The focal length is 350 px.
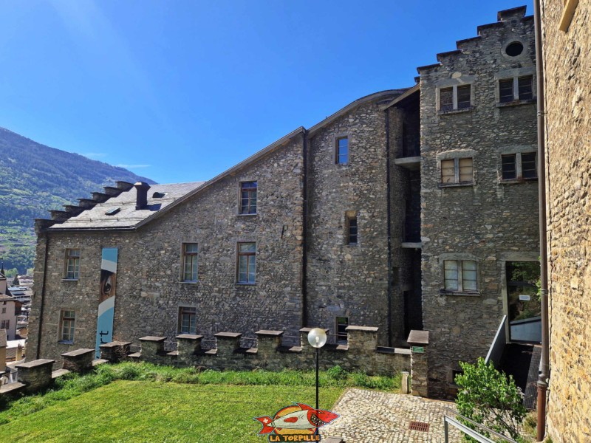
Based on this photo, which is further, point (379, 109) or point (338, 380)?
point (379, 109)

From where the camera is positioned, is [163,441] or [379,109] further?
[379,109]

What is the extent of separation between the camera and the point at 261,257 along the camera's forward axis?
49.0 ft

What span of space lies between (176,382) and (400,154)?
11.5 metres

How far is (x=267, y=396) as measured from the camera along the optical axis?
29.6ft

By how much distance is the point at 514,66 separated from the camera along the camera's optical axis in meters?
11.2

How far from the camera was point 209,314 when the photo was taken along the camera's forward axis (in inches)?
604

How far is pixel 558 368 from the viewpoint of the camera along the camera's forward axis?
17.5ft

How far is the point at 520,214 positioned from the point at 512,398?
272 inches

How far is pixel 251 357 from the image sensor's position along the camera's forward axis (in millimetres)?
11711

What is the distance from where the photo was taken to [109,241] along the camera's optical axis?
17797 millimetres

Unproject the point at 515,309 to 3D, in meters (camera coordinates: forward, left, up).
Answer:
(10.82, -6.79, -2.73)

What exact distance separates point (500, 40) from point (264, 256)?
11450 millimetres

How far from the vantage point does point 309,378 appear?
10258 millimetres

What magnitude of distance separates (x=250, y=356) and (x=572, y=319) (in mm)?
9351

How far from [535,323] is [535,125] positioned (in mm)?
6078

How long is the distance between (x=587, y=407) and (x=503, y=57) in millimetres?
11010

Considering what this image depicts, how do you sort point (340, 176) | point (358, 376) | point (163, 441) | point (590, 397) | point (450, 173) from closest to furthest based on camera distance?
point (590, 397) < point (163, 441) < point (358, 376) < point (450, 173) < point (340, 176)

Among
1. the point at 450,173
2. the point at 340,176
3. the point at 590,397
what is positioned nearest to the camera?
the point at 590,397

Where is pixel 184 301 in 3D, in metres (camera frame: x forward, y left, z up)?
(15.82, 5.02, -3.62)

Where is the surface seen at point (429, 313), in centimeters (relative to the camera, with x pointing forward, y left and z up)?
(1167, -447, -307)

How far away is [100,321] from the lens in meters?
17.1

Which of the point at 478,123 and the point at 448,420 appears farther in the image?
the point at 478,123
